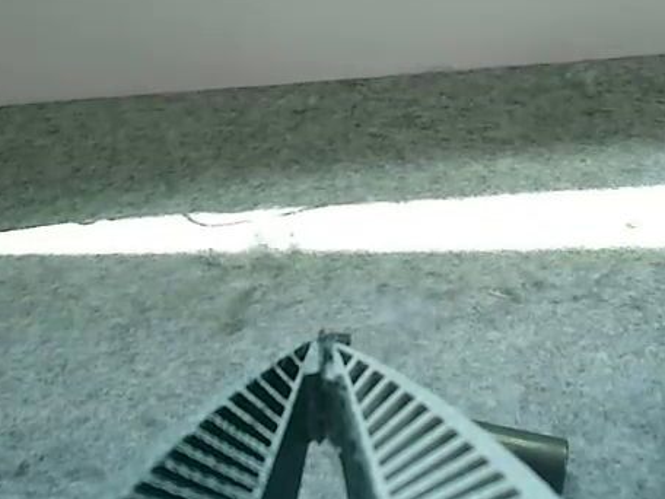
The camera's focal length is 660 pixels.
| depth at the point at <95, 171> | 39.2 cm |
| depth at the point at <267, 225> | 33.4 cm |
| depth at the point at <92, 83> | 46.3 cm |
| depth at the point at <273, 238> | 32.5 cm |
| depth at the point at <107, 129> | 43.1 cm |
